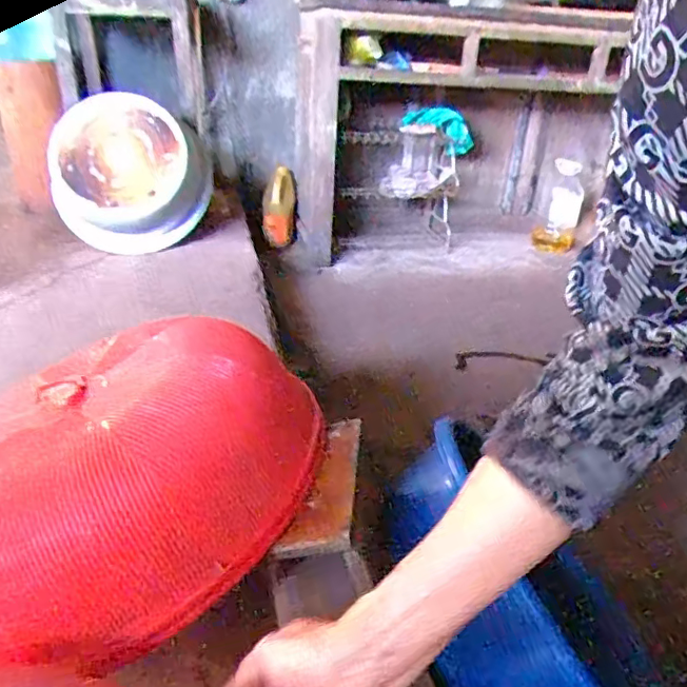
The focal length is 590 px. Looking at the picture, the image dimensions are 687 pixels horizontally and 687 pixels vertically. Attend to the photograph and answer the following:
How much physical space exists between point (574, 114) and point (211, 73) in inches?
51.88

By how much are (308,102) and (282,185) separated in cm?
37.6

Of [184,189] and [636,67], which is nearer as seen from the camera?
[636,67]

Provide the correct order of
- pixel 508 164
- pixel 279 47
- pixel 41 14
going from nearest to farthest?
pixel 41 14 → pixel 279 47 → pixel 508 164

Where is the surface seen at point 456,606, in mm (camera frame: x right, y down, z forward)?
(70, 163, 366)

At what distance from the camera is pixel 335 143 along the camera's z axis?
1.667 m

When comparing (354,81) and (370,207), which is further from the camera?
(370,207)

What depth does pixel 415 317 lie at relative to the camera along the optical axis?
77.93 inches

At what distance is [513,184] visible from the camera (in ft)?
6.843

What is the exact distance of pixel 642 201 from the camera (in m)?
0.254

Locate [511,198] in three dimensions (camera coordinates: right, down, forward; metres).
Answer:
(0.604, -0.520, 2.117)

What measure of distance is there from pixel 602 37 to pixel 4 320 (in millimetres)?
1821

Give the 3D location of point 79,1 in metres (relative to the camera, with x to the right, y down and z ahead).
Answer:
(-0.619, -0.801, 1.382)

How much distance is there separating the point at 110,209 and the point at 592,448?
135.1 centimetres

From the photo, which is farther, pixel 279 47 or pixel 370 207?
pixel 370 207

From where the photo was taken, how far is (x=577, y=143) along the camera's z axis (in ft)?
6.935

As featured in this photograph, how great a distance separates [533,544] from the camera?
14.49 inches

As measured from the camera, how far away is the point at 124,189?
140.6cm

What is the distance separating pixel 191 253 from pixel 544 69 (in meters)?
1.280

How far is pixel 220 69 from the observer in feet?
4.598

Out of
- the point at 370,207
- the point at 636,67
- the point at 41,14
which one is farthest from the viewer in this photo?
the point at 370,207

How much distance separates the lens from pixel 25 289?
1391mm

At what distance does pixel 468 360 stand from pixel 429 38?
35.71 inches
